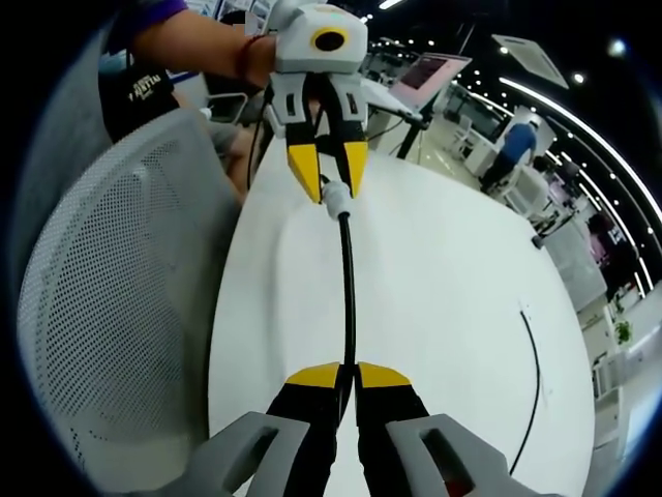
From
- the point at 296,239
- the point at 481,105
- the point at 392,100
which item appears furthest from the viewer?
the point at 481,105

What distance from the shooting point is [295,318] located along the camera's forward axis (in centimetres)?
22.8

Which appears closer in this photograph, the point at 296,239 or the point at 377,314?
the point at 377,314

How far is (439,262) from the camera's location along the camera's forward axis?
357mm

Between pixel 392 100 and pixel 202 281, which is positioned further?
pixel 392 100

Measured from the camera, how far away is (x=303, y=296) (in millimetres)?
246

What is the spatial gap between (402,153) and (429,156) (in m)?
2.768

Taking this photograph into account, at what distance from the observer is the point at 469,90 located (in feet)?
11.961

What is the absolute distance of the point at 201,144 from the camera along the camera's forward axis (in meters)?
0.213

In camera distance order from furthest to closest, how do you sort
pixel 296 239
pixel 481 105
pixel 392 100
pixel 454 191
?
pixel 481 105 → pixel 454 191 → pixel 392 100 → pixel 296 239

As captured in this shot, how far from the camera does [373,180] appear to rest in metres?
0.455

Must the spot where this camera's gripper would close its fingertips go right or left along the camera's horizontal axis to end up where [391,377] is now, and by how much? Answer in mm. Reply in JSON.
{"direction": "right", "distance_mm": 19}

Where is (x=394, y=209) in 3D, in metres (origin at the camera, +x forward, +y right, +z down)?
(0.410, 0.105, -0.095)

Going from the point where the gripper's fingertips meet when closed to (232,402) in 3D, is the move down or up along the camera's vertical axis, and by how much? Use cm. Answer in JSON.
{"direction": "down", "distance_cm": 7.2}

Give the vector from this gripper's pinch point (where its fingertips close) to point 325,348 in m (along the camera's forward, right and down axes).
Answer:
(0.091, -0.020, 0.033)

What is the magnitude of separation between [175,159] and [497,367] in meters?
0.535

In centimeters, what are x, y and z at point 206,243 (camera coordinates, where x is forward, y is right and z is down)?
(24.4, -17.2, -1.9)

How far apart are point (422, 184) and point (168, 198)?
0.551m

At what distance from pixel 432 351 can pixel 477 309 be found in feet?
0.461

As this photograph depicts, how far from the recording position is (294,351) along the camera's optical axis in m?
0.205

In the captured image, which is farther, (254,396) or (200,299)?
(200,299)

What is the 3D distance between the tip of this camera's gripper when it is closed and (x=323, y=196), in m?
0.118

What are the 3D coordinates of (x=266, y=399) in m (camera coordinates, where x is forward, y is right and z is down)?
(0.167, -0.070, 0.132)

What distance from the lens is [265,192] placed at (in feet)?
1.094

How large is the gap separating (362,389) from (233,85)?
1.569 m

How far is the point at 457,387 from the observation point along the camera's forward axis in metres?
0.223

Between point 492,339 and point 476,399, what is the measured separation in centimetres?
11.7
